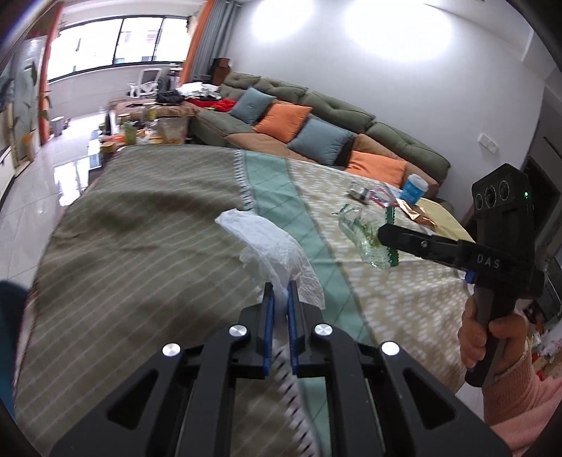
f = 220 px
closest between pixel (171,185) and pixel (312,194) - Pixel (171,185).
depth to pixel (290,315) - 9.0 centimeters.
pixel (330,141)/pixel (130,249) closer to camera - Pixel (130,249).
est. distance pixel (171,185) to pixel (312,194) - 21.2 centimeters.
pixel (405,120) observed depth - 137.7 centimeters.
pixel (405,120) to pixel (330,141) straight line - 69.3 centimeters.
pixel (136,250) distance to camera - 16.1 centimeters.
